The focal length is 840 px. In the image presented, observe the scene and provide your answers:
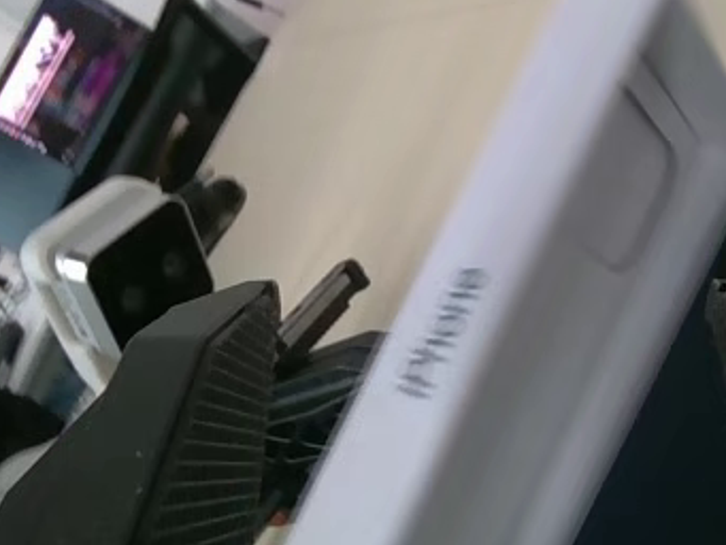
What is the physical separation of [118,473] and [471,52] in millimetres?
374

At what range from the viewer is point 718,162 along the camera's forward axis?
21.2 centimetres

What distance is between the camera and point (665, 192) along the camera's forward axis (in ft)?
0.667

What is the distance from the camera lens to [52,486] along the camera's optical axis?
0.065m

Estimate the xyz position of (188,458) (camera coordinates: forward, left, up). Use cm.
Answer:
(7.0, 1.4, -1.5)

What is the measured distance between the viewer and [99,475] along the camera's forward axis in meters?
0.065

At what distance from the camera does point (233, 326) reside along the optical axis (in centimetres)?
8.6

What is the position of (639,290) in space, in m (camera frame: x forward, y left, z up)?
(0.211, -0.071, -0.005)

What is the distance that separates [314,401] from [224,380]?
17.9cm

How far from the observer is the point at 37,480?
66 mm

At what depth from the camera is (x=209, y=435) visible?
0.245 ft

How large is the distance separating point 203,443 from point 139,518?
1.2cm

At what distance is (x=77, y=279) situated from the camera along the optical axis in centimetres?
24.6

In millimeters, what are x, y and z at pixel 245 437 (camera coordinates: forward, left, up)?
(86, 12, -16)

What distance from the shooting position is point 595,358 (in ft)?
0.686

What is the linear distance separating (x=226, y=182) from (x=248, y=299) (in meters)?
0.216
